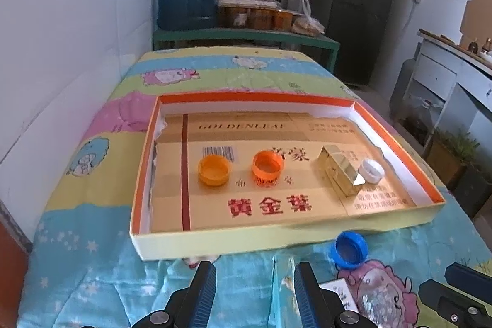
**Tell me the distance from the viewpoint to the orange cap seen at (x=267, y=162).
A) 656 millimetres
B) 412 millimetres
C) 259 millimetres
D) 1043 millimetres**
C) 259 millimetres

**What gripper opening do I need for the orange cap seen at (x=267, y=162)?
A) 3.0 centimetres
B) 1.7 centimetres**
A) 3.0 centimetres

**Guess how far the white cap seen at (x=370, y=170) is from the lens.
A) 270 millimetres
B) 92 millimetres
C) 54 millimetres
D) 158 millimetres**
A) 270 millimetres

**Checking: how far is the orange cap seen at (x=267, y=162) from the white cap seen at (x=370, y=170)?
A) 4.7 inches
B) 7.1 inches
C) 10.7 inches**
A) 4.7 inches

